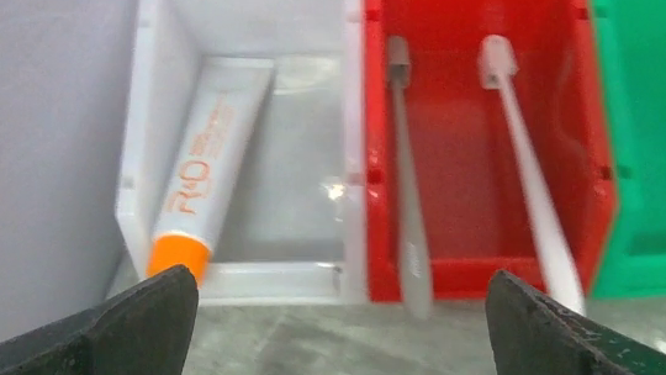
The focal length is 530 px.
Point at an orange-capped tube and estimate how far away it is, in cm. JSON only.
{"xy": [233, 84], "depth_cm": 33.5}
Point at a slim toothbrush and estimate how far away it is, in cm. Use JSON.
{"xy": [415, 265], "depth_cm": 27.0}
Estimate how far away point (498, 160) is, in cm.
33.6
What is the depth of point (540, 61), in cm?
32.2
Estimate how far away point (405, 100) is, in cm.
34.6
